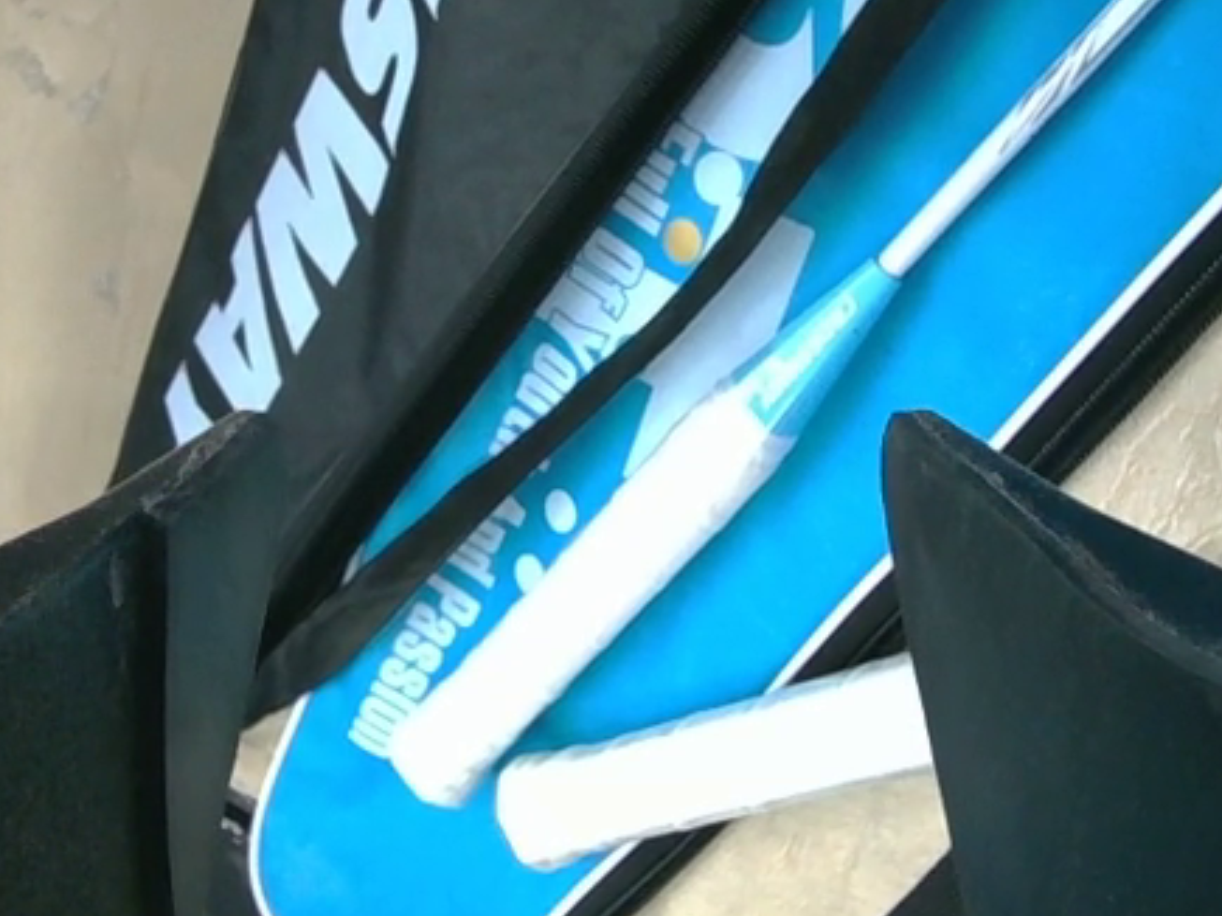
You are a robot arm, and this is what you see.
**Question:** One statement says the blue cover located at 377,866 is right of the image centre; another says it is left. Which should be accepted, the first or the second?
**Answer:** the second

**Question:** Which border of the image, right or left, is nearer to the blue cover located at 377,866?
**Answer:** left

